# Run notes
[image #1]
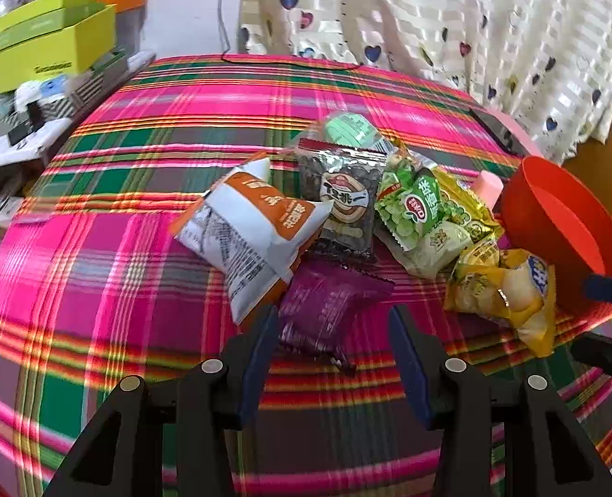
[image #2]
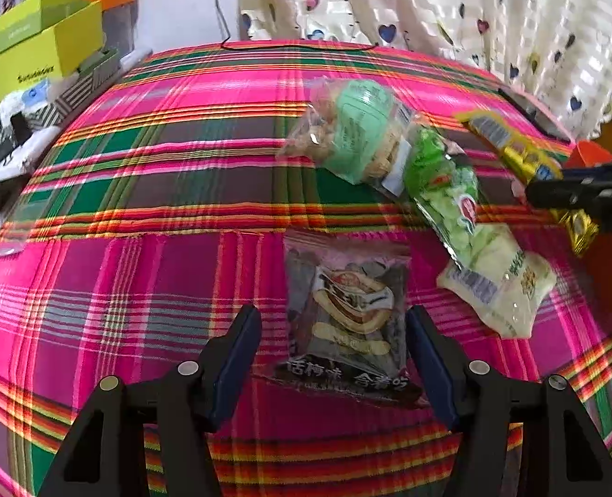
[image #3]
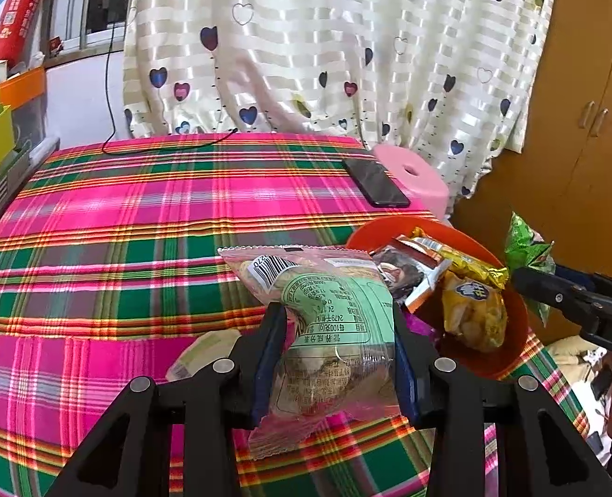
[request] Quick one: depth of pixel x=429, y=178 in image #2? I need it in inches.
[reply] 5.6 inches
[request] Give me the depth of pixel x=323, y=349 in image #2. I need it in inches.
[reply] 3.8 inches
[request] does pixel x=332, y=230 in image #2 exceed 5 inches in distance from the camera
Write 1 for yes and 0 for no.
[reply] 1
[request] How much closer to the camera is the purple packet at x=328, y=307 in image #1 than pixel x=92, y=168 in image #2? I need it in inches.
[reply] 2.2 inches
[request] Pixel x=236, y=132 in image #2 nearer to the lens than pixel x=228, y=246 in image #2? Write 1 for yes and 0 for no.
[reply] 0
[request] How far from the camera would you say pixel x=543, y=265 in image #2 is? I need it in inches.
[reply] 5.2 inches
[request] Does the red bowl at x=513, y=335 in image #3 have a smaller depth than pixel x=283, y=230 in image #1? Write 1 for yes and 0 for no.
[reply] 0
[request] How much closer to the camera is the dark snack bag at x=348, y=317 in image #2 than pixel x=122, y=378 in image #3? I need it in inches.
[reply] 3.6 inches
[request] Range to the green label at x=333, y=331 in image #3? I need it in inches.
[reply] 3.5 inches
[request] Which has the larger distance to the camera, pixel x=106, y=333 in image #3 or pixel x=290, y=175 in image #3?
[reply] pixel x=290, y=175 in image #3
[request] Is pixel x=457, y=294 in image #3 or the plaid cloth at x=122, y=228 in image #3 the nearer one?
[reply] pixel x=457, y=294 in image #3
